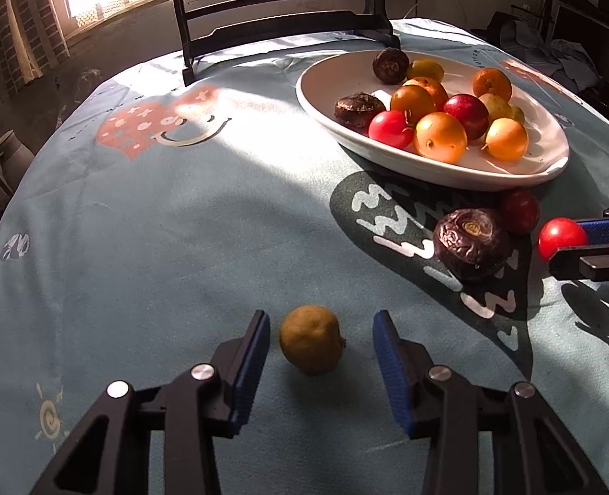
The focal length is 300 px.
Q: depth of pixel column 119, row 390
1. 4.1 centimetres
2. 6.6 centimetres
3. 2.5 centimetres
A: 2
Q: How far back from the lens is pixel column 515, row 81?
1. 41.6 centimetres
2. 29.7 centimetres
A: 2
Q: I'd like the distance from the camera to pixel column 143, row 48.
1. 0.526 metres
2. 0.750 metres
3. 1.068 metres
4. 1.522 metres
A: 2
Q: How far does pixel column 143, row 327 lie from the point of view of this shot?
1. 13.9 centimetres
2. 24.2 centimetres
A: 1
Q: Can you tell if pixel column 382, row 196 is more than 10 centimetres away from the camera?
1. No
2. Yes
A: 2
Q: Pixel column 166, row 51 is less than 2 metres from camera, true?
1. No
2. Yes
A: 2
